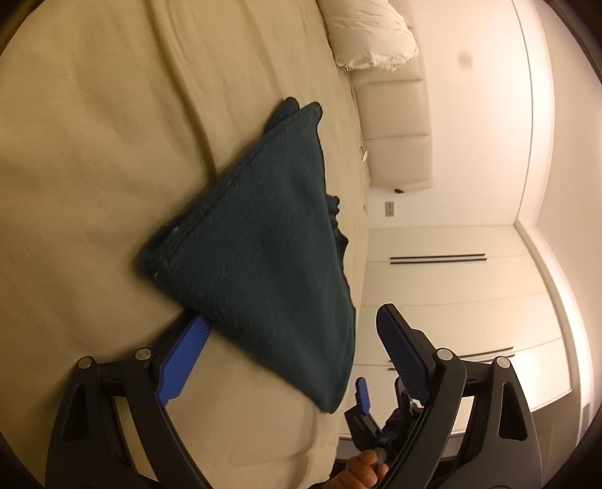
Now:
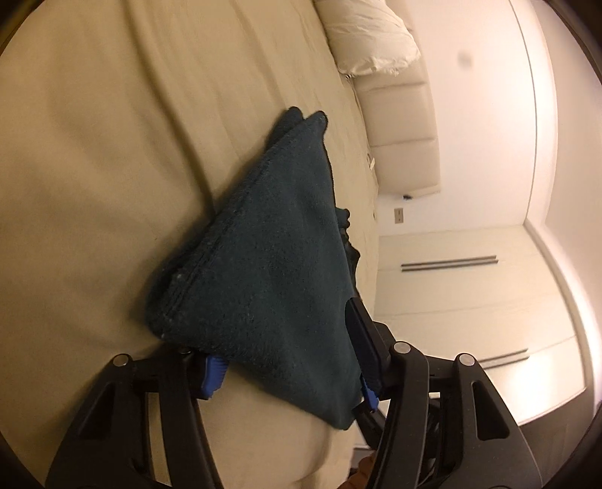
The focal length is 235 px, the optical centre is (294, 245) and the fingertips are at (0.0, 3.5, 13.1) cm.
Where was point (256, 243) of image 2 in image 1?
[247, 213]
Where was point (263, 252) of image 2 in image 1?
[255, 223]
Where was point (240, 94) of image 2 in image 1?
[243, 84]
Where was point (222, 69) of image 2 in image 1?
[229, 60]
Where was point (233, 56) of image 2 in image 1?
[238, 49]
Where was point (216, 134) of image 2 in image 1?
[222, 118]
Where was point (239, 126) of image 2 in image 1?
[241, 112]
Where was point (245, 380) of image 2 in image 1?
[234, 345]
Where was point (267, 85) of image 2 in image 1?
[267, 76]
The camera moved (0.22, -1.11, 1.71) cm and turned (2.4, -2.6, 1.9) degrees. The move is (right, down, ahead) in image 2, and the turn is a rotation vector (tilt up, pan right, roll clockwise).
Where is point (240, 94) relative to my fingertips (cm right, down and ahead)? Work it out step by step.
Match in image 1: (243, 84)
Lens distortion: too large to triangulate
Depth by eye ≈ 16.1 cm
Right of the camera ≈ -4.5 cm
Down from the camera ≈ -12.5 cm
From the fingertips = (right, down, depth) - fingertips = (-4.5, -12.5, 16.1) - (0.0, 3.5, 13.1) = (-4.5, -16.0, 3.0) cm
Is that point where the fingertips would close? no
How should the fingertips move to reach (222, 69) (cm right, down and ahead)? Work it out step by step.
Match in image 1: (229, 60)
Lens distortion: too large to triangulate
Depth by eye ≈ 13.7 cm
Right of the camera ≈ -5.6 cm
Down from the camera ≈ -13.6 cm
From the fingertips = (right, down, depth) - fingertips = (-5.6, -13.6, 13.7) - (0.0, 3.5, 13.1) = (-5.6, -17.1, 0.6) cm
Is that point where the fingertips would close? no
